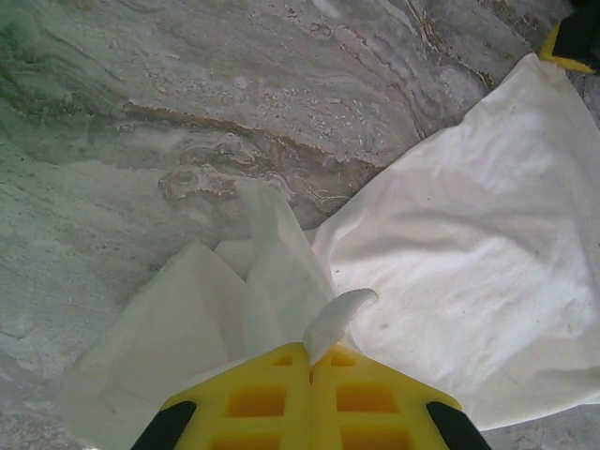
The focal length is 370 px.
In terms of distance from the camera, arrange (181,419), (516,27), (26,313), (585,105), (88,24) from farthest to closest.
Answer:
(585,105)
(516,27)
(88,24)
(26,313)
(181,419)

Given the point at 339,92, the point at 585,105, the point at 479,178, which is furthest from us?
the point at 585,105

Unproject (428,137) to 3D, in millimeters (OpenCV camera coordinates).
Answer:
(121, -86, 356)

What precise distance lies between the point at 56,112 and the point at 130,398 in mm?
201

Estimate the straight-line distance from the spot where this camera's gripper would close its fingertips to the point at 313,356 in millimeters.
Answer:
13

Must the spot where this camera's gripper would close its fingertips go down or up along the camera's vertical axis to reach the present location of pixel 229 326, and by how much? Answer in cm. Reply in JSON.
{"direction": "down", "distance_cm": 3.9}

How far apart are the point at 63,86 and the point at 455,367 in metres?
0.395

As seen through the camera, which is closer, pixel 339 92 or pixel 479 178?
pixel 339 92

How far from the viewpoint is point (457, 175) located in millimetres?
363

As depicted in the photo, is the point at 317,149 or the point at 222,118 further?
the point at 317,149

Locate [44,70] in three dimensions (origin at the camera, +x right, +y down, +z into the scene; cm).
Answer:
(-17.9, -10.7, 25.0)

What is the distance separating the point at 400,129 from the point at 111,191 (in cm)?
25.3

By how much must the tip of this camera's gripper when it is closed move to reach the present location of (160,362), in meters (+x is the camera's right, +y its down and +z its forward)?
(-0.100, 0.059, 0.159)

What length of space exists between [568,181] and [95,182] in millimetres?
480

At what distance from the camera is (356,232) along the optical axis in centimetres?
31.9

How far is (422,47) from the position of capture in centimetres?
36.7

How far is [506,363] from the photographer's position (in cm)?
36.4

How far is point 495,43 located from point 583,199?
20.8 cm

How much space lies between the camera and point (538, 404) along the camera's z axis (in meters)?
0.373

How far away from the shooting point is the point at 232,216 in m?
0.285

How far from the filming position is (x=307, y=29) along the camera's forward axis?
0.324 m

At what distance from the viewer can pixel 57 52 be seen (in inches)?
10.00

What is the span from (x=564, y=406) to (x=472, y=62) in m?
0.375

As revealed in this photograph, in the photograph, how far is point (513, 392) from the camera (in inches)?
14.29

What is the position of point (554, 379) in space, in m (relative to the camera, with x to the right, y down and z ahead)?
(0.264, 0.162, 0.384)

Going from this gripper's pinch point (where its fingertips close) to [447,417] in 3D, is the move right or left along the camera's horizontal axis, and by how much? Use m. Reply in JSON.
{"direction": "right", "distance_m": 0.022}
